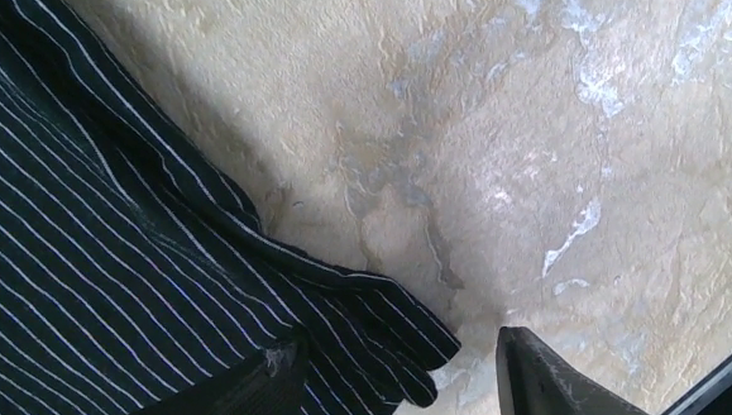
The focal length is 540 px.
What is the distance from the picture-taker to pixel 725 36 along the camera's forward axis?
5.30 inches

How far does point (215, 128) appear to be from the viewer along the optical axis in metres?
0.141

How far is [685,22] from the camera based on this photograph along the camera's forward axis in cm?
13.4

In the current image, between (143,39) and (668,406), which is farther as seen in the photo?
(668,406)

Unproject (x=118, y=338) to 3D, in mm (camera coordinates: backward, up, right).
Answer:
(-152, -35, -65)

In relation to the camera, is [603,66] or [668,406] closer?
[603,66]

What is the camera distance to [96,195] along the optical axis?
141mm

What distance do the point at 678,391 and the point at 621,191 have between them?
0.073 metres

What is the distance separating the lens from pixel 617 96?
0.138m

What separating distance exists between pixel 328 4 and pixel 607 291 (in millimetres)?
109

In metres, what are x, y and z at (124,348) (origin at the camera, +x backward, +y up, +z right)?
(-0.153, -0.038, -0.064)

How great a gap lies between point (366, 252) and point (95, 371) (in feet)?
0.261

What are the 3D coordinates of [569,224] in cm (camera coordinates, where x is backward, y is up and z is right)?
(-14.7, -0.5, 5.7)

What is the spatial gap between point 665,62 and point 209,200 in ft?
0.401

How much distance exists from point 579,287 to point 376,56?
0.282 ft

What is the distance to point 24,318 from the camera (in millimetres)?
150

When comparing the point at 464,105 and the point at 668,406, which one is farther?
the point at 668,406

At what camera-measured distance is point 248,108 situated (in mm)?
140

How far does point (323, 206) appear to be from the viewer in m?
0.146

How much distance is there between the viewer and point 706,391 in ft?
0.529

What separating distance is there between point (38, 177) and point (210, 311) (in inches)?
2.01
